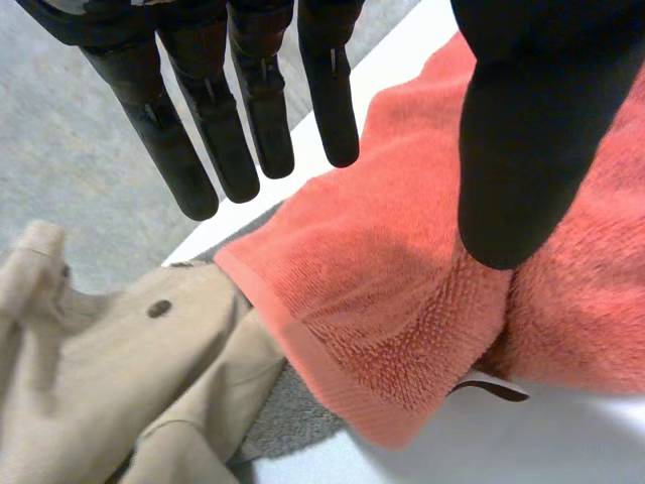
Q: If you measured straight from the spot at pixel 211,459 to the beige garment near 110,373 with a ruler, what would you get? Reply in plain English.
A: 0.078 m or so.
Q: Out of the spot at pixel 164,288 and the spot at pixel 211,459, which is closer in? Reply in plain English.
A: The spot at pixel 211,459, it seems.
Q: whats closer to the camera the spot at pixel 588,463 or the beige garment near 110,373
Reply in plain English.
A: The spot at pixel 588,463 is nearer the lens.
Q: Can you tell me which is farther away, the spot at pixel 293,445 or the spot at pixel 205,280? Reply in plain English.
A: The spot at pixel 205,280, it's more distant.
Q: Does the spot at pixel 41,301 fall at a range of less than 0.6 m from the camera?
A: Yep.
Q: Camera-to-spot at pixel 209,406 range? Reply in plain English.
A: I'd estimate 0.181 m.
